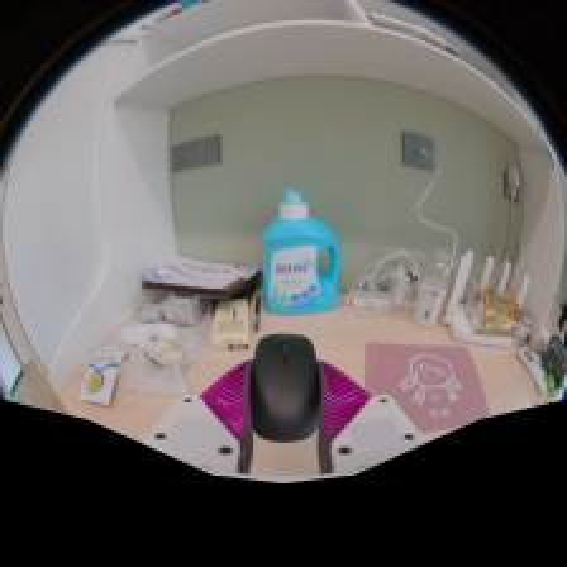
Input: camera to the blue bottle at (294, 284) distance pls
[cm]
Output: Roughly 47.8 centimetres.
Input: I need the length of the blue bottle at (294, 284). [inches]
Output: Roughly 10.5 inches.
